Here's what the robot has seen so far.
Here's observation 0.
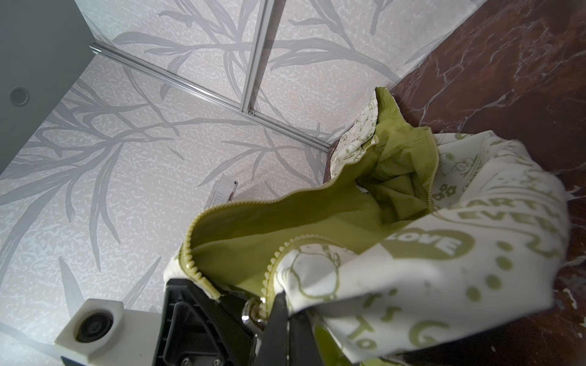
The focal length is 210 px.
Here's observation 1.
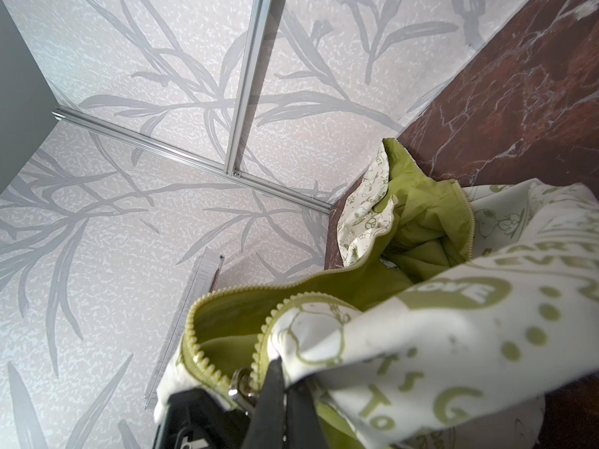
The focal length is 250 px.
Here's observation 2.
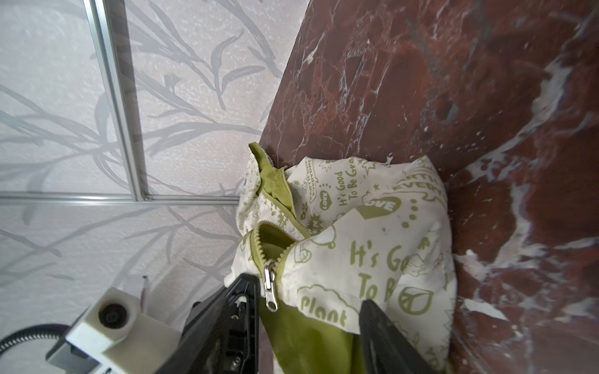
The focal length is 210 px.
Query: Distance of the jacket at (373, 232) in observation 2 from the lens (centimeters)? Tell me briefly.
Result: I'd estimate 14.5 centimeters.
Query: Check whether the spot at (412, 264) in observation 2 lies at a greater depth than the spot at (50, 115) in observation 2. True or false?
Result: false
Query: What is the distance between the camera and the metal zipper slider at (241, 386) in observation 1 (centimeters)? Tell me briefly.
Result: It's about 9.9 centimeters away.
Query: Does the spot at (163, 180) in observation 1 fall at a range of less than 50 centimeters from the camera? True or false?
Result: false
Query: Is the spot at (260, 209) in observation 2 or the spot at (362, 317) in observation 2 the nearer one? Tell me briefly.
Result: The spot at (362, 317) in observation 2 is closer.
